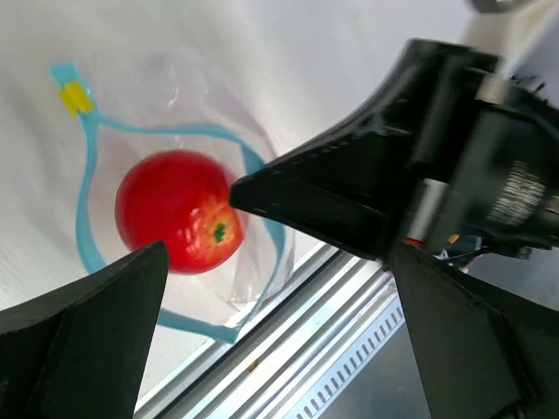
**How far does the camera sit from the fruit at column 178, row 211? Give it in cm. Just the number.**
21.8

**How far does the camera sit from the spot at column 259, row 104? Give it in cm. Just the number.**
38.1

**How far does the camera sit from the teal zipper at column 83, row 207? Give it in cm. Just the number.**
31.3

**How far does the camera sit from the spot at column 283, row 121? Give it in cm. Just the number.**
39.6

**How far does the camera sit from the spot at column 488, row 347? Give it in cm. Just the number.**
8.0

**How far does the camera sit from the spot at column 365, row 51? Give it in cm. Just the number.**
44.1

